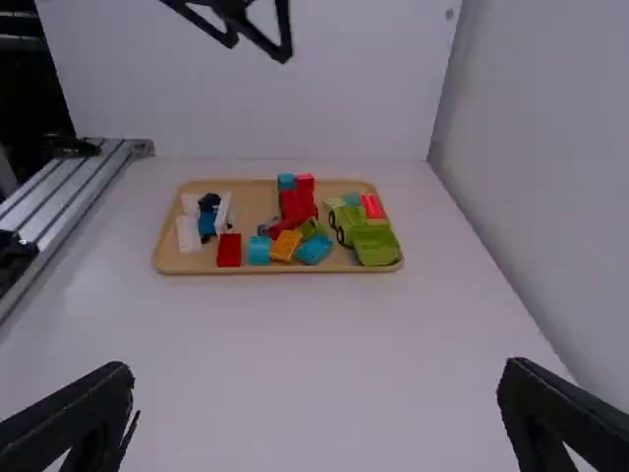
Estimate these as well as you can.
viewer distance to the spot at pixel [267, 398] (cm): 40.7
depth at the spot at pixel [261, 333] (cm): 47.6
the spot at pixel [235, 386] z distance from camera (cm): 41.6
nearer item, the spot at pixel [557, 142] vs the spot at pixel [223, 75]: spot at pixel [557, 142]
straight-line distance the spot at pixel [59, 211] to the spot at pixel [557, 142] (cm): 73.8
